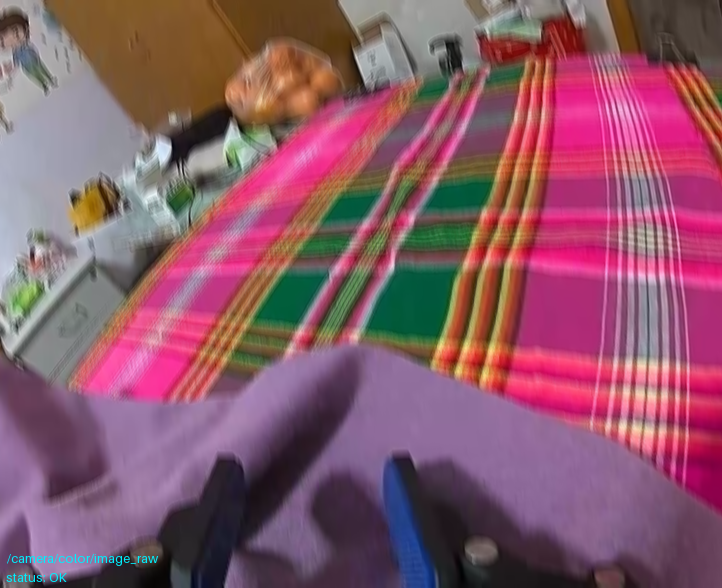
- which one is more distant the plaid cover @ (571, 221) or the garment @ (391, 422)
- The plaid cover
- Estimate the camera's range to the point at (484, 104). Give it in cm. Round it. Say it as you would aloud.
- Thirty-two centimetres
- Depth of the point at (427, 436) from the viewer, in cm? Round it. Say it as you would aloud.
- Thirteen centimetres
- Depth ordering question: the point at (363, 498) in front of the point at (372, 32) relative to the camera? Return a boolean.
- True
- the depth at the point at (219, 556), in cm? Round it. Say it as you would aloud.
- Eight centimetres
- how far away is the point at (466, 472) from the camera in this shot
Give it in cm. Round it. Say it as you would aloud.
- Twelve centimetres
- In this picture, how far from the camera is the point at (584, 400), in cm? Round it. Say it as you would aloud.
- Twelve centimetres
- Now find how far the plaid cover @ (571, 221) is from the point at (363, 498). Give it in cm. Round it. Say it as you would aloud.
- Fifteen centimetres
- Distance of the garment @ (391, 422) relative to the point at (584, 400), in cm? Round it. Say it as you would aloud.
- Six centimetres
